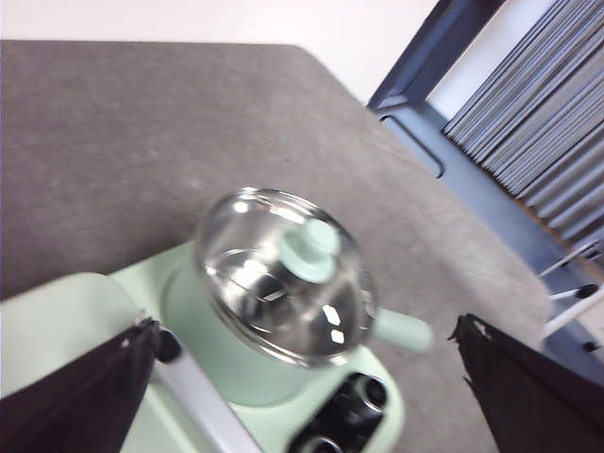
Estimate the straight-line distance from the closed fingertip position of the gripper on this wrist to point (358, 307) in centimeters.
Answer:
23.5

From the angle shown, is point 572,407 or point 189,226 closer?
point 572,407

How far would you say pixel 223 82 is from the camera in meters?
0.735

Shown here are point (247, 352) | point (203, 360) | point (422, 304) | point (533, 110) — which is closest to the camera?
point (247, 352)

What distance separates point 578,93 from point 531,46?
0.449m

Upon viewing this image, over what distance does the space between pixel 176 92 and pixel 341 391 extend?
0.493m

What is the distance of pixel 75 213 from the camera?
0.432 meters

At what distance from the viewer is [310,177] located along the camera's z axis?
68.9 centimetres

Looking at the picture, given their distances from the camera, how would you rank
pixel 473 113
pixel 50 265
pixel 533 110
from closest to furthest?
pixel 50 265
pixel 533 110
pixel 473 113

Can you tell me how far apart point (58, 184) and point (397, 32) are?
123.5cm

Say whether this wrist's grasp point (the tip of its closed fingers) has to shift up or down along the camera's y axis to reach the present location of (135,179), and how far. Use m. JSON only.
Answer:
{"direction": "up", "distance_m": 0.084}

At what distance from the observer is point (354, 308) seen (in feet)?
1.157

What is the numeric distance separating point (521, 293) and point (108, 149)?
2.405ft

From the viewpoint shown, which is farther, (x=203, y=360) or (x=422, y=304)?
(x=422, y=304)

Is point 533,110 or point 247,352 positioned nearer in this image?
point 247,352

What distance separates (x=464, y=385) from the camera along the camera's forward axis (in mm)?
569

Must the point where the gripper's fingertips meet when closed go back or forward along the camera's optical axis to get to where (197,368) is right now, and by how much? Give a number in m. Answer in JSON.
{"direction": "forward", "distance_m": 0.142}

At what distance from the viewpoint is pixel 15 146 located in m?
0.446

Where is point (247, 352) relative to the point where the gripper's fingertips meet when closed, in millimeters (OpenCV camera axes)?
(-42, 54, 164)

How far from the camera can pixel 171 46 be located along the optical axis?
72.2cm

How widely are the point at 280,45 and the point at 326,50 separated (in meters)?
0.222

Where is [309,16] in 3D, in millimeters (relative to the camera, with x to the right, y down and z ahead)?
(0, -479, 979)

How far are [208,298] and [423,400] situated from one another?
0.347 m

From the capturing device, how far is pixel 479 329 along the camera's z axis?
0.350 ft

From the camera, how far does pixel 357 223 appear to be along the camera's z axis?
0.677 m

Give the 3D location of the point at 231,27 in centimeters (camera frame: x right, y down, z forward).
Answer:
(-14.8, -38.1, 82.3)

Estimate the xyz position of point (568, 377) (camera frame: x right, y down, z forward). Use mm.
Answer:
(51, 30, 84)
